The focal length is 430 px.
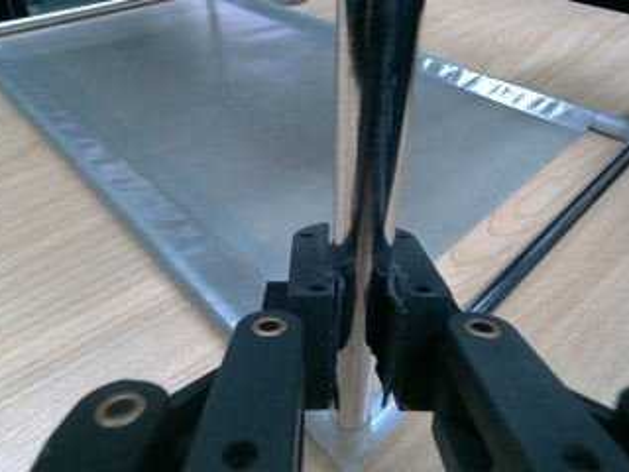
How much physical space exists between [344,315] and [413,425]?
0.063m

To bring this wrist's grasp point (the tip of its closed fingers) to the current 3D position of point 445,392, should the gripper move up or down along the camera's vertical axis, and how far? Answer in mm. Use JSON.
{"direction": "down", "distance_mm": 19}

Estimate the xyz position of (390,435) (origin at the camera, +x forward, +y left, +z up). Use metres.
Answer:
(0.127, -0.023, -0.060)

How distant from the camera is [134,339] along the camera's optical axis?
0.162 meters

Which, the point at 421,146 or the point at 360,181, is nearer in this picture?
the point at 360,181

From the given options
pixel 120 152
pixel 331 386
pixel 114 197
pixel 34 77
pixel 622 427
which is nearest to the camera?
pixel 622 427

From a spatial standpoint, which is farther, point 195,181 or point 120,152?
point 120,152

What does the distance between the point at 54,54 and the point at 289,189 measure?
0.283 meters

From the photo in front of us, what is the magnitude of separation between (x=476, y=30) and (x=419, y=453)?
0.408 meters

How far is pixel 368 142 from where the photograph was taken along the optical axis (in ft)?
0.218

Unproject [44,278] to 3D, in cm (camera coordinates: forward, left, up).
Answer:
(18.2, 11.7, -1.8)

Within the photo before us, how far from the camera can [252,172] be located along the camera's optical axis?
9.63 inches

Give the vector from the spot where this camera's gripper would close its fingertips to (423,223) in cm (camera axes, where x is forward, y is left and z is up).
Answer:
(9.7, -4.5, 1.4)

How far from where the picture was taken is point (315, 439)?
117mm

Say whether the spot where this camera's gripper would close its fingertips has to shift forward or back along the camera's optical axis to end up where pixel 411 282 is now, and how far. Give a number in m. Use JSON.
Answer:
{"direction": "back", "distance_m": 0.033}

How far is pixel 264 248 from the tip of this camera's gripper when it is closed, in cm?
9.2

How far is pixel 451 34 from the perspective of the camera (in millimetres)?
404

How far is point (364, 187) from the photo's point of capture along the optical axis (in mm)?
71

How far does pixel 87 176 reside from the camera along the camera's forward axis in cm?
23.4

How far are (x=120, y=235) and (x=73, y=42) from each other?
284 millimetres

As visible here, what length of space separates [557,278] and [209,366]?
151 mm

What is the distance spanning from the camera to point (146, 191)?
0.754 ft

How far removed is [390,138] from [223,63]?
324 mm

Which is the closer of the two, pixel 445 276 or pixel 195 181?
pixel 445 276

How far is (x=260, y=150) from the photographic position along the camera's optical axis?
26.0cm

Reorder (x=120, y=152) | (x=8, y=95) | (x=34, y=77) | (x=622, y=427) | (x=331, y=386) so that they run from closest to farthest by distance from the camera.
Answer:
(x=622, y=427), (x=331, y=386), (x=120, y=152), (x=8, y=95), (x=34, y=77)

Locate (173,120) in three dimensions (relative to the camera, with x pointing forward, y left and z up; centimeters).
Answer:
(28.5, 9.4, 7.7)
